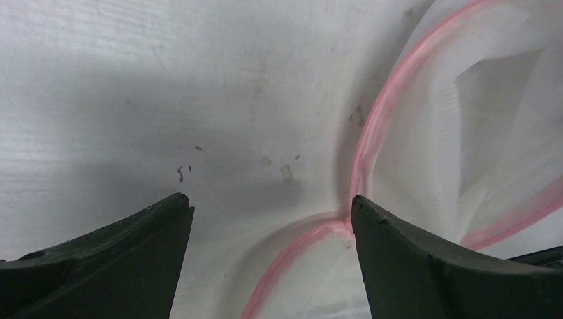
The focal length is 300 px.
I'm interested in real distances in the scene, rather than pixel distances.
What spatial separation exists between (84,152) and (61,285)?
0.295 ft

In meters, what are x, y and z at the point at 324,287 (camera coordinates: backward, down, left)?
(-0.228, 0.098, -0.033)

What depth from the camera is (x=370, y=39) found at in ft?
0.611

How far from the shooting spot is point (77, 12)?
121mm

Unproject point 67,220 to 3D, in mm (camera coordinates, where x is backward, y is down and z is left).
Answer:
(-139, 29, 100)

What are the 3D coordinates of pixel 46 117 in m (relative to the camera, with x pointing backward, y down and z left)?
(-0.125, -0.017, 0.099)

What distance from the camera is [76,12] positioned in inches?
4.76

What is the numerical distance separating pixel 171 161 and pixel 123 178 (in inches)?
0.92

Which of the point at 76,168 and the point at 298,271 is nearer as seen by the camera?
the point at 76,168

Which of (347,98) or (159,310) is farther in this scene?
(347,98)

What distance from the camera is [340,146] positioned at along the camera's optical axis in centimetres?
19.8

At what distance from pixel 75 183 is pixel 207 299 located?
10.2 cm

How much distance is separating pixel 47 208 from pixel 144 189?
41 millimetres

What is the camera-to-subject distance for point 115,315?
0.081 metres

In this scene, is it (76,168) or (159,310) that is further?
(76,168)

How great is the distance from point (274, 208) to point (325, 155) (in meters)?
0.047

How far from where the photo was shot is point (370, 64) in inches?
7.54

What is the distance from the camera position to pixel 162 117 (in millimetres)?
146

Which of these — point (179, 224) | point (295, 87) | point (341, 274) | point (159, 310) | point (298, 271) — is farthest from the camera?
point (341, 274)

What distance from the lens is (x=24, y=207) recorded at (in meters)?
0.130

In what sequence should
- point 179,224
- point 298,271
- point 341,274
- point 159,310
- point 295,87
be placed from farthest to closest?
point 341,274, point 298,271, point 295,87, point 179,224, point 159,310

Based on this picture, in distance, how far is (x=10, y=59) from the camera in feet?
0.380

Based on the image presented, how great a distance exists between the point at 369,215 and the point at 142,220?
8.4cm
